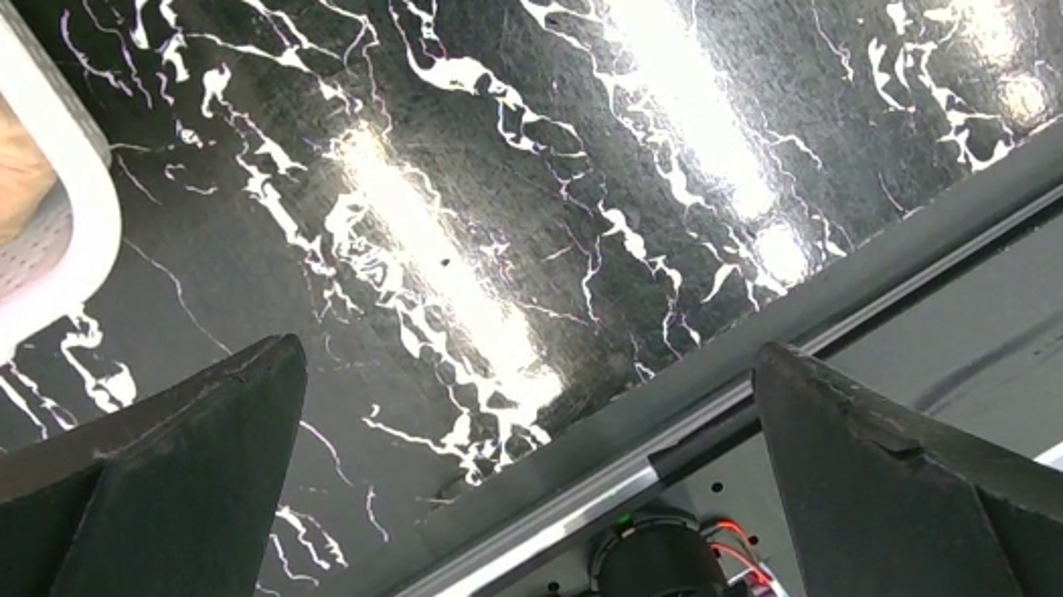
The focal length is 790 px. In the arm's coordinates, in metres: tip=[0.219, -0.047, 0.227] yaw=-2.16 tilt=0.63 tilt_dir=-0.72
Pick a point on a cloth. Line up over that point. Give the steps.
Cloth: at (3, 179)
Where the gripper would land: (488, 185)
Error right in the picture ~ -0.179 m
Error up in the picture ~ 0.013 m
Picture right, in the arm's axes = (cos(yaw), sin(yaw)) = (cos(-2.16), sin(-2.16)) = (-0.556, -0.831)
Picture up, in the arm's axes = (-sin(yaw), cos(yaw)) = (0.831, -0.556)
Move = error right * picture right + error up * picture up = -0.179 * (-0.556, -0.831) + 0.013 * (0.831, -0.556) = (0.110, 0.142) m
Goal = tip + move = (0.219, -0.047) + (0.110, 0.142) = (0.329, 0.095) m
Distance to move = sqrt(0.110**2 + 0.142**2) = 0.180 m
Lined up already (within 0.02 m)? 0.180 >= 0.02, so no
